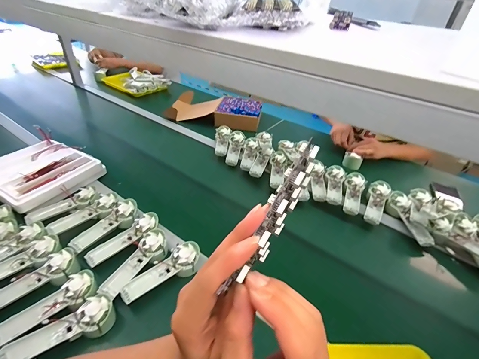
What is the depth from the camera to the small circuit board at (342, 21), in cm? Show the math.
Edges: (329, 22), (350, 22)
Physical span parallel to the image plane: about 3.3 cm
Span in the image = 350 - 329 = 21 px
Focal length: about 270 px
Depth = focal length * physical span / span in the image = 270 * 3.3 / 21 = 42.4 cm
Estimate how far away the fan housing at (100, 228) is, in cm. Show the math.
Edges: (75, 252), (136, 203)
Physical span parallel to the image plane: about 19.9 cm
Span in the image = sqrt((136 - 75)^2 + (252 - 203)^2) = 78 px
Depth = focal length * physical span / span in the image = 270 * 19.9 / 78 = 68.9 cm
